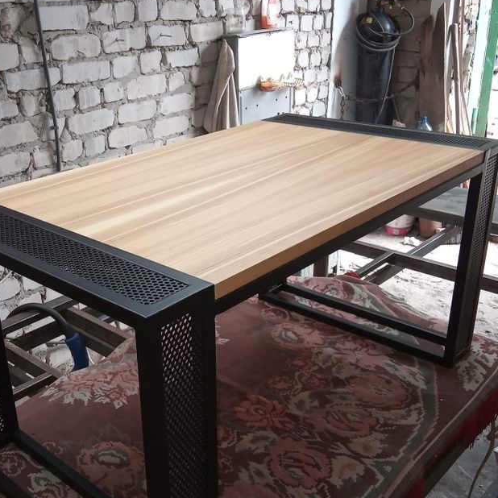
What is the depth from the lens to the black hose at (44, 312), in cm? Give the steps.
Opposite edges: (12, 310), (76, 332)
Real size across the view ≈ 21.9 cm
Size in pixels = sqrt((76 - 12)^2 + (332 - 310)^2) = 68 px
Focal length ≈ 620 px
Depth = focal length * real size / size in pixels = 620 * 21.9 / 68 = 199.7 cm
